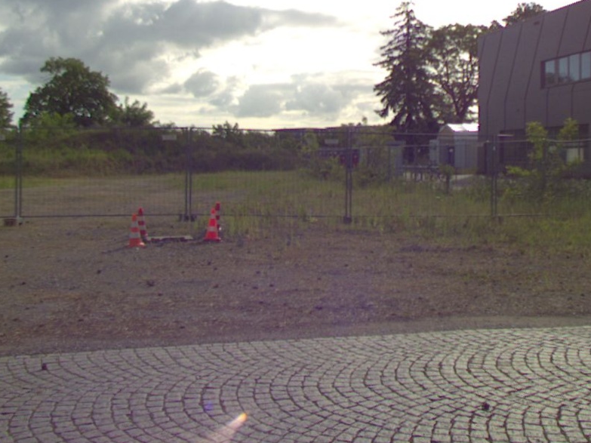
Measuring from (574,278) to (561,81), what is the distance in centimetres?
3798

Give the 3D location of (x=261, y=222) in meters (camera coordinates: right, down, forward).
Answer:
(-0.70, 0.00, 16.08)

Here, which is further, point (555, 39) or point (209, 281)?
point (555, 39)

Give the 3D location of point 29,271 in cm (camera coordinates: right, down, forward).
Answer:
(-354, 63, 1028)

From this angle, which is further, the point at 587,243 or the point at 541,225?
the point at 541,225

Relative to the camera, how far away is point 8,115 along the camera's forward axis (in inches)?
3079

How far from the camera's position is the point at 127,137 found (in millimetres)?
70692

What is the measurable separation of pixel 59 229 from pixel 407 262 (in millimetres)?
8124

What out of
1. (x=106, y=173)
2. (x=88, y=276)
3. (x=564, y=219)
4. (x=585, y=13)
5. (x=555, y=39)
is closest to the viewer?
(x=88, y=276)

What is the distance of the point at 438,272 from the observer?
391 inches

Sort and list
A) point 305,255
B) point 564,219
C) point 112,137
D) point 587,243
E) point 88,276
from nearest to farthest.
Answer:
point 88,276
point 305,255
point 587,243
point 564,219
point 112,137

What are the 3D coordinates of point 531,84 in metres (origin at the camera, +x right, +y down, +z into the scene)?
(14.92, -8.37, 46.42)

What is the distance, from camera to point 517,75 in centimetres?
4830

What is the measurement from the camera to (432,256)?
11.5 m

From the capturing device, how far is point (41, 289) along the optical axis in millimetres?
8799

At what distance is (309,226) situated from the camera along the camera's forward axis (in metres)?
15.6

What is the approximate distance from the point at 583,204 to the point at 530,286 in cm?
1079

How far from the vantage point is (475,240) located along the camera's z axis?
1366cm

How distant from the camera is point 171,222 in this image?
17.1 metres

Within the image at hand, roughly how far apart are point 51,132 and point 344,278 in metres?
65.2

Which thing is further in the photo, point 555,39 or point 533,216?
point 555,39

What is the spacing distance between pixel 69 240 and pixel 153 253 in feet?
8.73

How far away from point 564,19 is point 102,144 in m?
42.5
